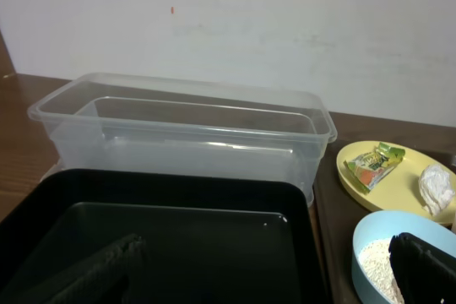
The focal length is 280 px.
Please tell me the depth of the yellow plate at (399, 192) as seen from the camera. In cm, please. Approx. 38.4 cm
Robot self-check: advance 21 cm in gripper direction; still short of the wrapper? Yes
Lateral offset, tool tip to the yellow plate in cm? Right: 18.5 cm
